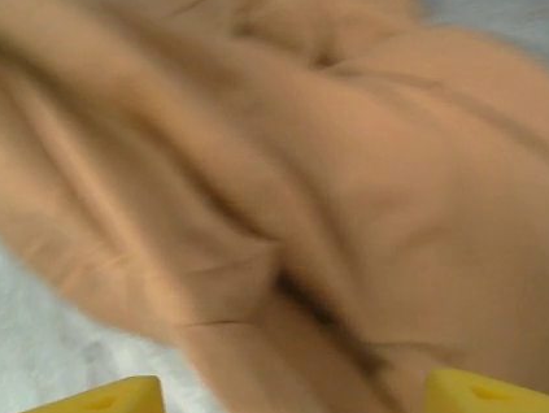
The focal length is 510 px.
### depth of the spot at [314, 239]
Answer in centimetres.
18.9 cm.

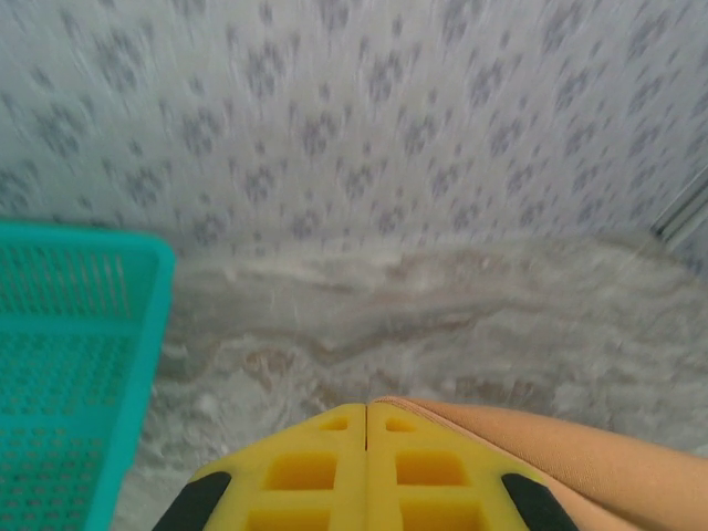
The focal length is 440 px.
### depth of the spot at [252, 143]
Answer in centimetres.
43.6 cm.

